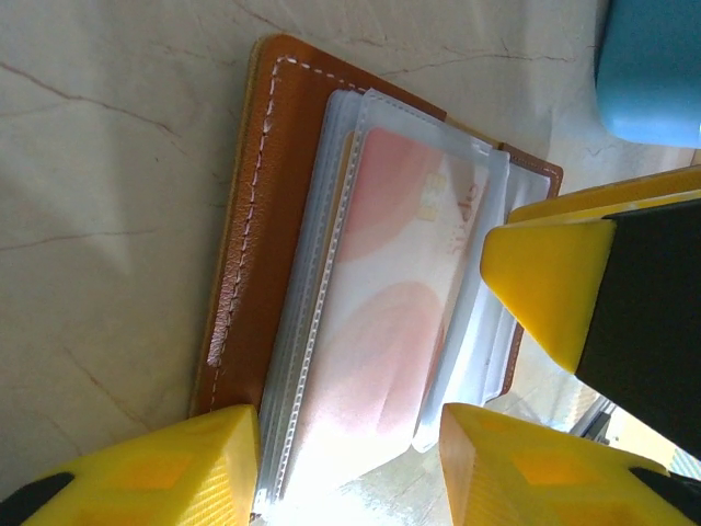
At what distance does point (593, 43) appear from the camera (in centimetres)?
18.5

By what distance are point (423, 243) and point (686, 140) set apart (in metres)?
0.160

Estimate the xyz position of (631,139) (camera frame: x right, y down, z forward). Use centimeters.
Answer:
(14.0, -6.1, 20.8)

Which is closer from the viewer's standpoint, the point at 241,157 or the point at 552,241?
the point at 241,157

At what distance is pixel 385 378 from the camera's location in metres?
0.112

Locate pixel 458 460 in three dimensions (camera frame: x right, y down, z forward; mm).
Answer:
(21, 37, 80)

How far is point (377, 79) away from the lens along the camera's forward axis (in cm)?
8.8

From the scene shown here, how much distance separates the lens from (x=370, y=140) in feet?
0.275

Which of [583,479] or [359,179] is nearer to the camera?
[583,479]

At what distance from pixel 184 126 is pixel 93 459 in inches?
2.17

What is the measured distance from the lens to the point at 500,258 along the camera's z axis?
0.113 metres

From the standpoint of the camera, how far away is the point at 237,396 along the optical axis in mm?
87

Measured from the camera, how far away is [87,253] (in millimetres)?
64

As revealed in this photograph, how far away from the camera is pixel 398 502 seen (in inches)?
6.60

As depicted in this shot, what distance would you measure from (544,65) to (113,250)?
159mm

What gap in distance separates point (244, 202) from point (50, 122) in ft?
0.096

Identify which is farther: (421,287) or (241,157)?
(421,287)

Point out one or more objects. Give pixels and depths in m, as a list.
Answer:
- blue tray (655,60): 0.172 m
